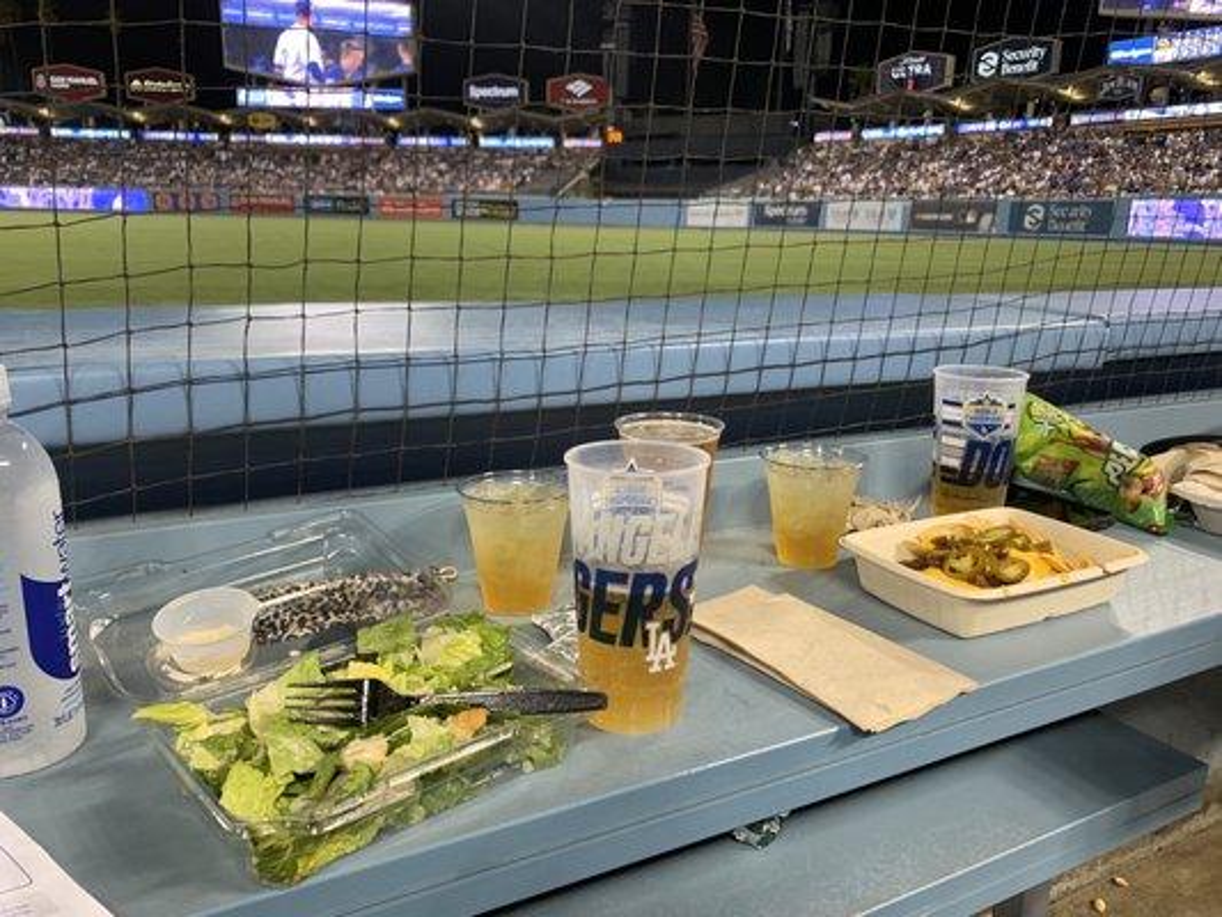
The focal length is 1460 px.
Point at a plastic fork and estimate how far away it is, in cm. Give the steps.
Position in the image: (386, 702)
Opposite edges: (285, 704), (606, 700)
Size in pixels = sqrt((606 - 285)^2 + (704 - 700)^2) = 321 px
Physical size: about 17.3 cm
Distance = focal length * physical size / size in pixels = 1460 * 17.3 / 321 = 78.7 cm
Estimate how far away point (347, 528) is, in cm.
105.0
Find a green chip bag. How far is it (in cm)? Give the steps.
Position in the image: (1087, 466)
Opposite edges: (1019, 427), (1170, 514)
Size in pixels = sqrt((1170 - 1019)^2 + (514 - 427)^2) = 174 px
Physical size: about 14.2 cm
Distance = focal length * physical size / size in pixels = 1460 * 14.2 / 174 = 119.1 cm
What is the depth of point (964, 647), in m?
0.951
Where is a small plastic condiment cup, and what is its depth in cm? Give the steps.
Position in the image: (207, 629)
Opposite edges: (161, 643), (257, 613)
Size in pixels = sqrt((257 - 161)^2 + (643 - 613)^2) = 101 px
Physical size: about 6.1 cm
Distance = focal length * physical size / size in pixels = 1460 * 6.1 / 101 = 88.2 cm
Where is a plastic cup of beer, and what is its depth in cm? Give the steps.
Position in the image: (636, 574)
Opposite edges: (636, 441), (636, 732)
Size in pixels = 732 - 441 = 291 px
Physical size: about 15.9 cm
Distance = focal length * physical size / size in pixels = 1460 * 15.9 / 291 = 79.8 cm
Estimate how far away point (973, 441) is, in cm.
116.0
